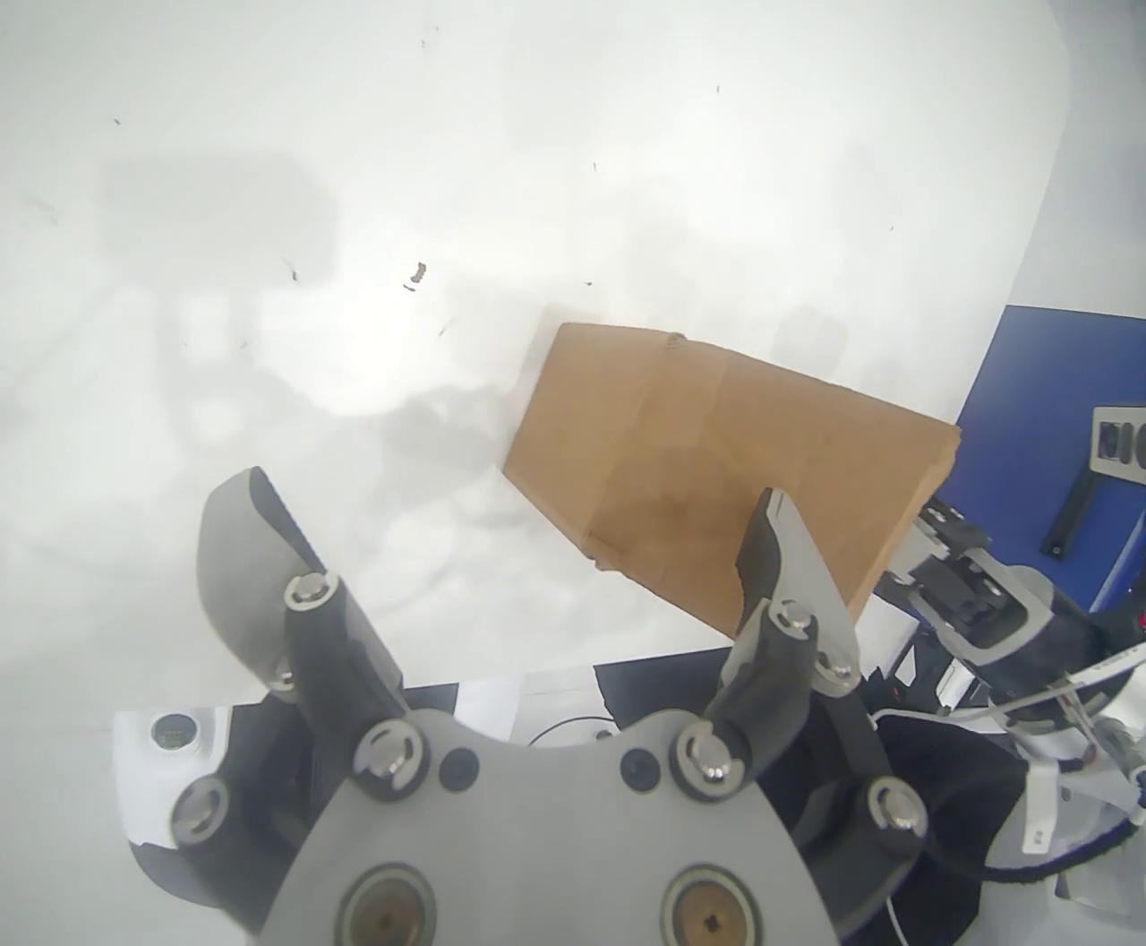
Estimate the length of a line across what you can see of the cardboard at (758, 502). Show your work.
Physical size ≈ 14.7 cm
Edge pixels: (523, 420), (893, 549)
Size in the image = √((893 - 523)² + (549 - 420)²) = 392 px
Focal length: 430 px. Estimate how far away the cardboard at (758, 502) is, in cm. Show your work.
Depth = focal length × physical size / size in the image = 430 × 14.7 / 392 = 16.1 cm
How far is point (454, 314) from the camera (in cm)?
17.9
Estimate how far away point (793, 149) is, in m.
0.222
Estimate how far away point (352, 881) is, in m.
0.046
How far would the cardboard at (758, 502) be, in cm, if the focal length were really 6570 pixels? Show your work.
Depth = focal length × physical size / size in the image = 6570 × 14.7 / 392 = 246.4 cm
